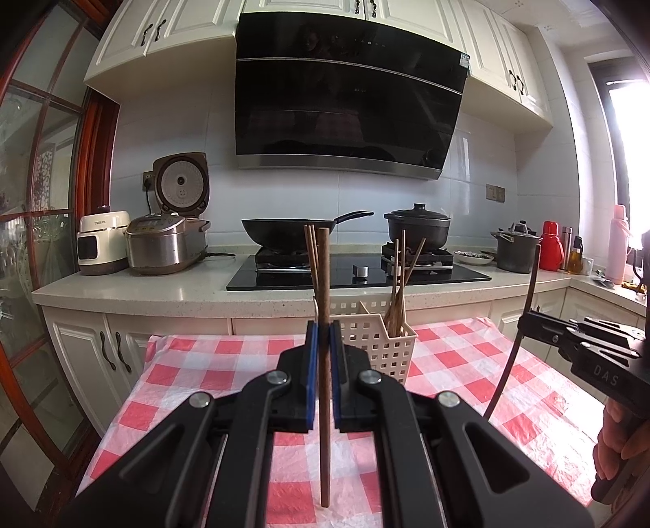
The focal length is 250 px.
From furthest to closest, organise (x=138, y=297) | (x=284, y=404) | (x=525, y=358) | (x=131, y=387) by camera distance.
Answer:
(x=131, y=387), (x=138, y=297), (x=525, y=358), (x=284, y=404)

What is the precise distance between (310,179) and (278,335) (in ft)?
2.399

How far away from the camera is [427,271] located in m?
0.784

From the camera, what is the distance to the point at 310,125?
84.1 centimetres

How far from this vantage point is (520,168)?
1172mm

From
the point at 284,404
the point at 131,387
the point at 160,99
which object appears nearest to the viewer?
the point at 284,404

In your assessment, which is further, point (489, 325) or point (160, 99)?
point (160, 99)

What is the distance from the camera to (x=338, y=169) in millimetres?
1009

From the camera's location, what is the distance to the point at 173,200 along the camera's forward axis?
88.8cm

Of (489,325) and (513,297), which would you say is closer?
(489,325)

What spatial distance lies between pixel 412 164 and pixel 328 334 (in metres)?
1.064

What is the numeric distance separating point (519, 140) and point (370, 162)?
115.7 centimetres

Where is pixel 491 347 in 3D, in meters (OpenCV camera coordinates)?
(0.385, 0.190, 0.464)

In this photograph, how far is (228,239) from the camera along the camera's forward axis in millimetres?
1049

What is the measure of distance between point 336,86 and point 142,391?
1.030 m

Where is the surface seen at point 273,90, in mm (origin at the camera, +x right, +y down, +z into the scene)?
(-183, -616, 727)

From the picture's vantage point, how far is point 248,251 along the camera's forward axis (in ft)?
3.452

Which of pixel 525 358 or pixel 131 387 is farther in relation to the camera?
pixel 131 387

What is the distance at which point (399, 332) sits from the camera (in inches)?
15.05

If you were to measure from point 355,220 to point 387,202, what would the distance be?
179 mm

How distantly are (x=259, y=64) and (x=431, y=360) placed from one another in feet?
3.311

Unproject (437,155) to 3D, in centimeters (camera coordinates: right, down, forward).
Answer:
(50.3, -48.5, 96.9)

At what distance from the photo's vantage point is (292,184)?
41.09 inches
